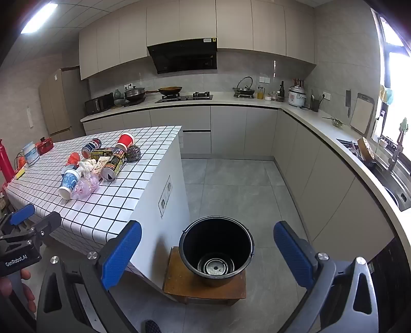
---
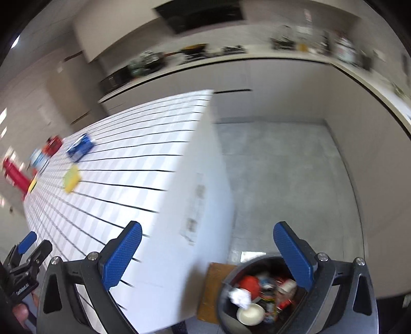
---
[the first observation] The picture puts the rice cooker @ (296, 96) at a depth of 157cm.
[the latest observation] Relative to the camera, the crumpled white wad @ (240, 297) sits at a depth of 31cm.
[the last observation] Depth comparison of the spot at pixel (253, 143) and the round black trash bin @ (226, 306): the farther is the spot at pixel (253, 143).
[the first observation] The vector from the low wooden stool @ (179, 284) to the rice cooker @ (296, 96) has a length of 218cm.
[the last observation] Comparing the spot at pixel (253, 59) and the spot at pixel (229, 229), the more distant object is the spot at pixel (253, 59).
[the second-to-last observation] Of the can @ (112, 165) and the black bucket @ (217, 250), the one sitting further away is the black bucket.
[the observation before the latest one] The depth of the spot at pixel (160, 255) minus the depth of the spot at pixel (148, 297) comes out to -23cm.
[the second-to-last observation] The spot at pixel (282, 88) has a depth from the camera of 173cm.
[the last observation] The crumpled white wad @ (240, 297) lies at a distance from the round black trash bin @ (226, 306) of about 5cm.
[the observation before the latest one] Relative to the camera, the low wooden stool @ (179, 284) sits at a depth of 56cm.
